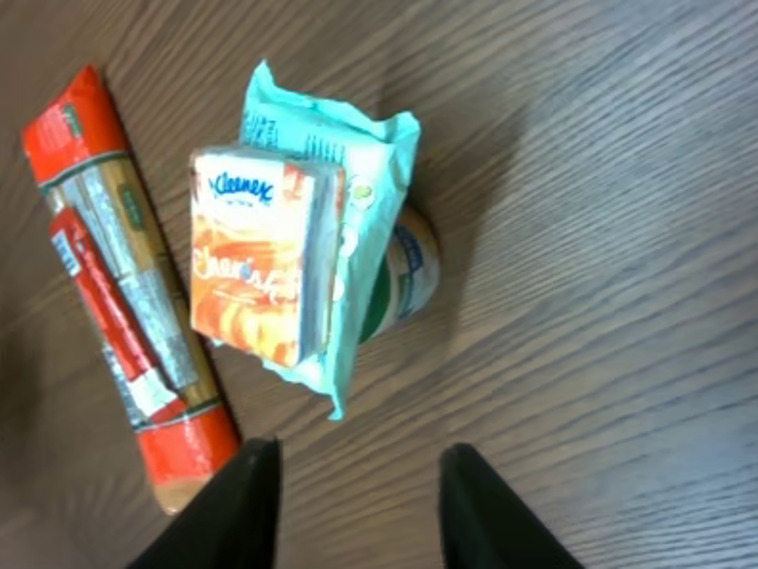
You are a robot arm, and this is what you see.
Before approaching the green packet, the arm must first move 2.4 centimeters to the left and 1.5 centimeters up.
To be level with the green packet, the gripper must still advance 15.7 centimeters.
